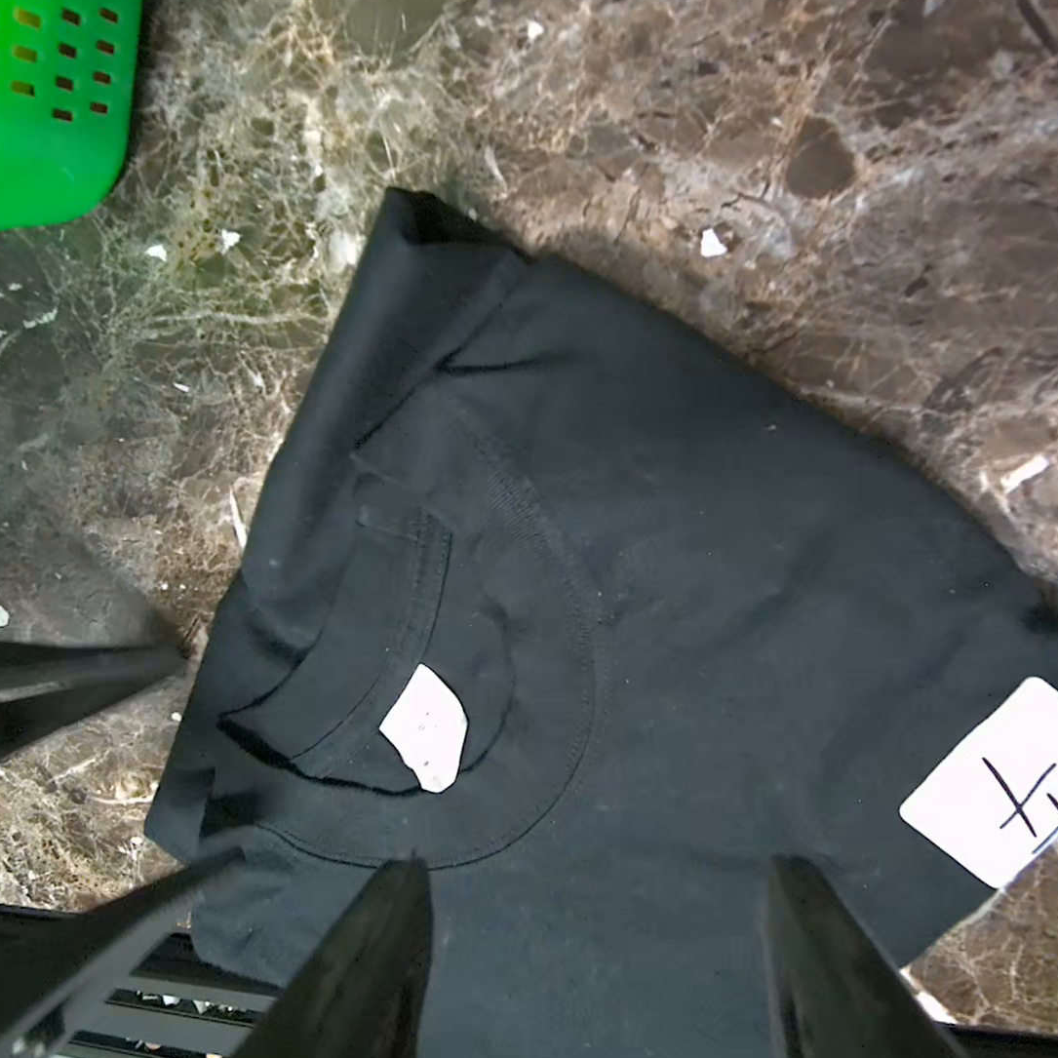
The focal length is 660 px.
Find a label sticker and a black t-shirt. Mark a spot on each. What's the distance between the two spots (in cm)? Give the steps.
Label sticker: pixel (1036, 767), depth ≈ 16.6 cm
Black t-shirt: pixel (724, 625), depth ≈ 18.3 cm
Gap in the image plane ≈ 8.2 cm
Depth gap = 18.3 − 16.6 = 1.7 cm
Total distance = √(gap in the image plane² + depth gap²) = √(8.2² + 1.7²) = 8.4 cm
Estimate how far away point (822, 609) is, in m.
0.17
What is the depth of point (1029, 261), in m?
0.15
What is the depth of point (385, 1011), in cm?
7.8
